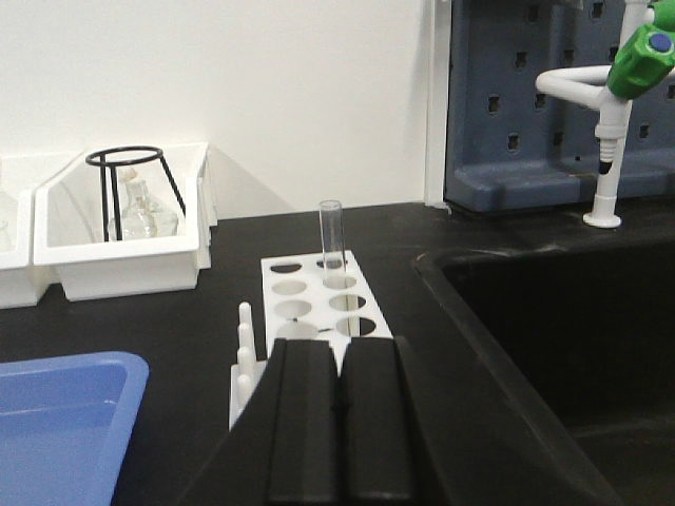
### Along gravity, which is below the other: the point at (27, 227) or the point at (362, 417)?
The point at (27, 227)

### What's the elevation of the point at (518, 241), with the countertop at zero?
Around 0.0 cm

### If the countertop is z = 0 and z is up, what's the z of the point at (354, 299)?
Around 9.7 cm

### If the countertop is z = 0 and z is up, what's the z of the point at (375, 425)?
Around 20.0 cm

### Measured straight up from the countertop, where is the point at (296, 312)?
Around 9.7 cm

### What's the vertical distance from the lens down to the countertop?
Around 26.3 cm

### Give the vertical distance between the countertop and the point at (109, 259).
Around 5.3 cm

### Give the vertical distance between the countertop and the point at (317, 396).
Around 20.1 cm

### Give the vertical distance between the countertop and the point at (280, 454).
Around 20.3 cm

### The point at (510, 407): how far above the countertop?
Around 0.0 cm

